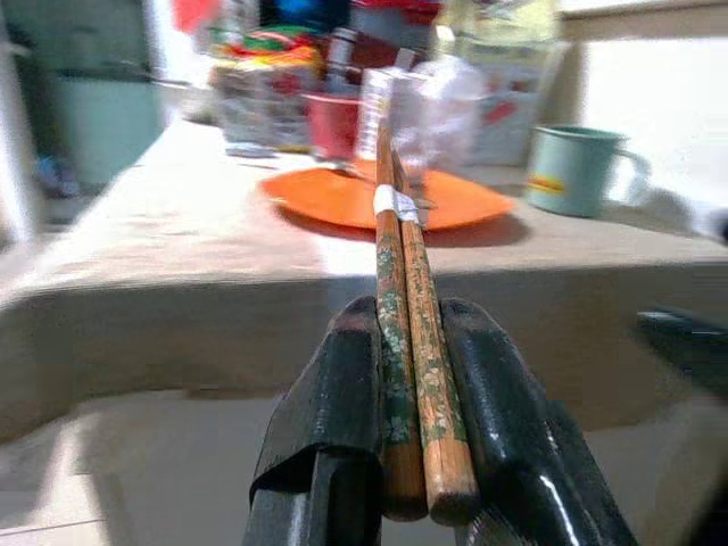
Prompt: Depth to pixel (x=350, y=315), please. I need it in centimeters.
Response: ~8.4 centimeters

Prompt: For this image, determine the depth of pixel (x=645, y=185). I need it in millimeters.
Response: ~523 millimeters

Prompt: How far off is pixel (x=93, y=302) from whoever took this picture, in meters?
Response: ~0.276 meters

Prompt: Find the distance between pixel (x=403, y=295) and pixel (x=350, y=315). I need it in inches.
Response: ~0.6 inches

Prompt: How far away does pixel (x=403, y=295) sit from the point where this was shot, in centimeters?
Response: ~9.3 centimeters

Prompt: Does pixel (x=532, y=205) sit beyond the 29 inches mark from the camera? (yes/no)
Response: no

